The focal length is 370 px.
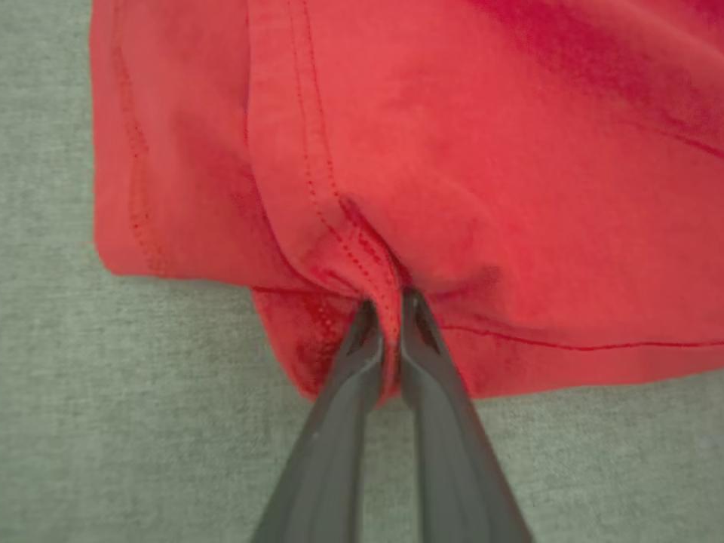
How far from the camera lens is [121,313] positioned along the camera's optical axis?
0.091 meters

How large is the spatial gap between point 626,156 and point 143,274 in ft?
0.465

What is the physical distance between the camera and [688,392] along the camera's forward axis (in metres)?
0.095

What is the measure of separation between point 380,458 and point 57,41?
0.145 metres

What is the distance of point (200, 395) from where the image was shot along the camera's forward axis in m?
0.089

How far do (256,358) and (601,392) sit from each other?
0.089 metres

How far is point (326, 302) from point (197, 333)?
0.031m

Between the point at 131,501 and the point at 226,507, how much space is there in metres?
0.021

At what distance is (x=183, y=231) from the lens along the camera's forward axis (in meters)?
0.090

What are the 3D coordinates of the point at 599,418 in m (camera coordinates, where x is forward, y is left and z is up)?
(0.093, -0.062, -0.039)

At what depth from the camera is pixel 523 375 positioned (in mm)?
95

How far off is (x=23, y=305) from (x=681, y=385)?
0.171 metres

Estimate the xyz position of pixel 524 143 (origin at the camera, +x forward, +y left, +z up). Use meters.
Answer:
(0.107, -0.049, 0.038)

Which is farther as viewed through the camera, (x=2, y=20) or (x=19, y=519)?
(x=2, y=20)

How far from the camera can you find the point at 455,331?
0.315ft

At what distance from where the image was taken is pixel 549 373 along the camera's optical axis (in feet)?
0.311

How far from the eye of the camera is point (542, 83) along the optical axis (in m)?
0.111

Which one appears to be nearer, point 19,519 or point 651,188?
point 19,519

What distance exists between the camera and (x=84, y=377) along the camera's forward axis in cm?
8.9

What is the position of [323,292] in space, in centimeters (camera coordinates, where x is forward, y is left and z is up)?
(9.3, 1.0, -0.5)
